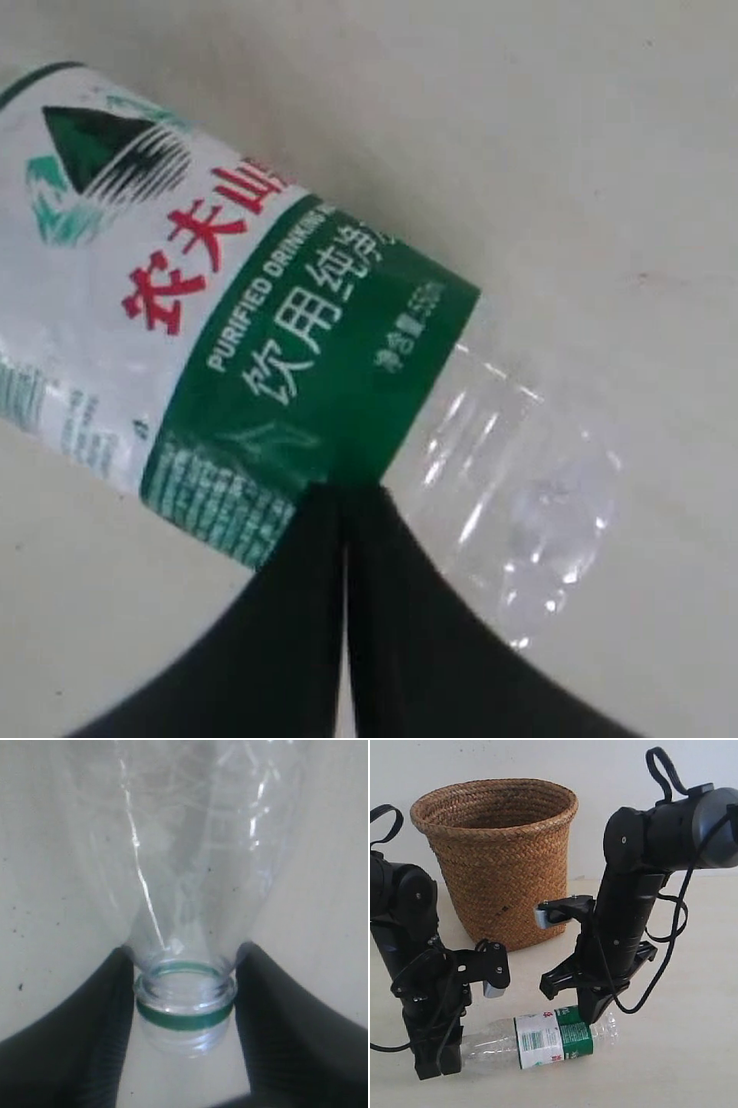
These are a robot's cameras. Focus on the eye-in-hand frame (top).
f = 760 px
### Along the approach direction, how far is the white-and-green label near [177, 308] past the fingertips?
0.015 m

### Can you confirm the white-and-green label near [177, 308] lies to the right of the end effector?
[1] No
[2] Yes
1

